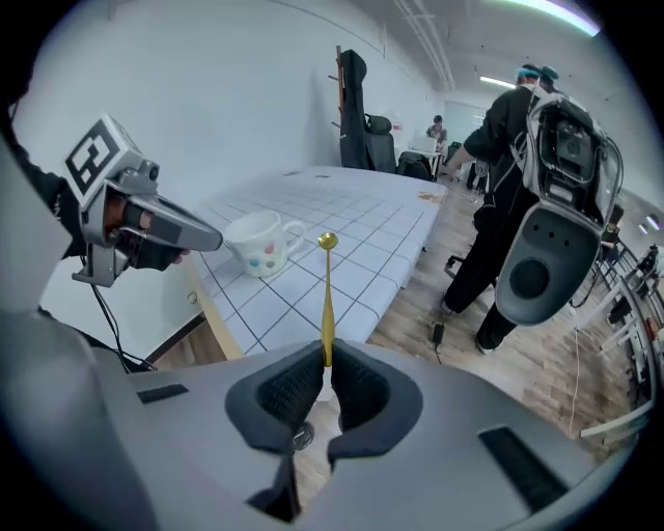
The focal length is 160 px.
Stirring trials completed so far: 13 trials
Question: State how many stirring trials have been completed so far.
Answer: 13 stirring trials have been completed so far.

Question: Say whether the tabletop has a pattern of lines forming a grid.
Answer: Yes, it has grid lines.

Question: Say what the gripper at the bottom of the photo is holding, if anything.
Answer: The gripper is holding a gold-coloured spoon or stirrer by one end.

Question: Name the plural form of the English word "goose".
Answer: Geese

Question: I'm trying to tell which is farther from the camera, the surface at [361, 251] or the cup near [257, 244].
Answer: surface at [361, 251]

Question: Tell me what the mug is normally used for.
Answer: Drinking hot beverages

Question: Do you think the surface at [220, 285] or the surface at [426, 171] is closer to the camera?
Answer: surface at [220, 285]

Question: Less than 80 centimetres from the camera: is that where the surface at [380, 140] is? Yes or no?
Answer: no

